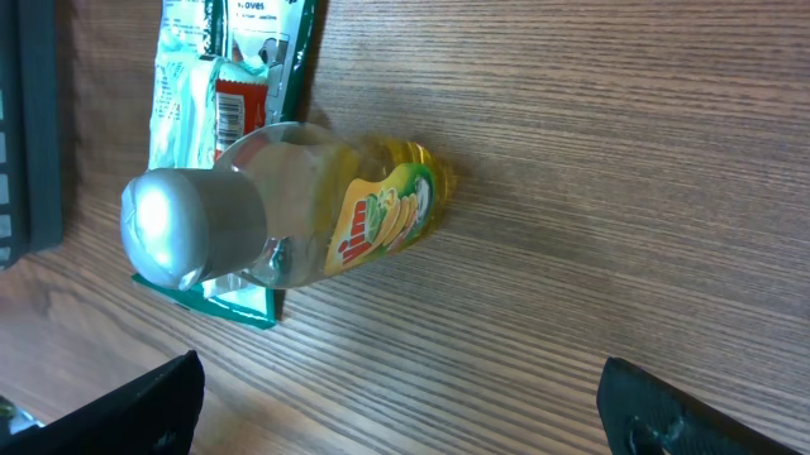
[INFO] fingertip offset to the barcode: 9.8 cm to the left, 4.0 cm up, 16.8 cm forward.
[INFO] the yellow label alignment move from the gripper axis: 0.7 cm to the left, 0.3 cm up.
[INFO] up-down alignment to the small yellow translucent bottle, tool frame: 2.3 cm up.
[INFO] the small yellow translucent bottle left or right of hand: Left.
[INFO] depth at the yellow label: 17.1 cm.
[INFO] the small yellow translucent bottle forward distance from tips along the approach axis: 5.1 cm.
